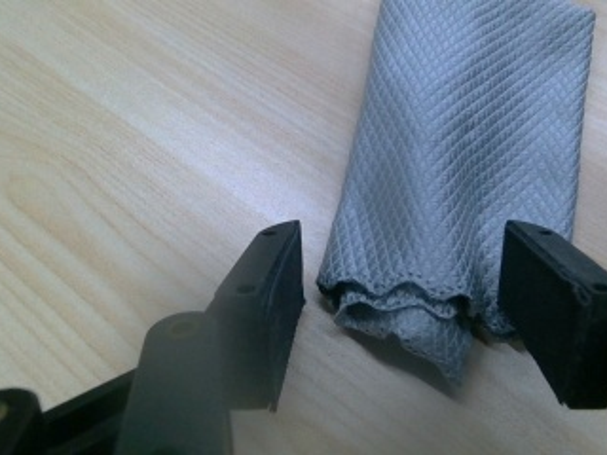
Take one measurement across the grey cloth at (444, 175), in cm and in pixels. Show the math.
Actual size ≈ 6.9 cm
Endpoints: (351, 154), (572, 205)
Size in pixels = √((572 − 351)² + (205 − 154)²) = 227 px
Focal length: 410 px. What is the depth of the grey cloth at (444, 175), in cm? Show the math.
Depth = focal length × actual size / size in pixels = 410 × 6.9 / 227 = 12.5 cm
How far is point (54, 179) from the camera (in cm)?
12.3
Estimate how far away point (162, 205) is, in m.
0.122
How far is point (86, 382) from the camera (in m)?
0.101
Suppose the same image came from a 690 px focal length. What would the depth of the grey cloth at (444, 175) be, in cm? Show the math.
Depth = focal length × actual size / size in pixels = 690 × 6.9 / 227 = 21.0 cm
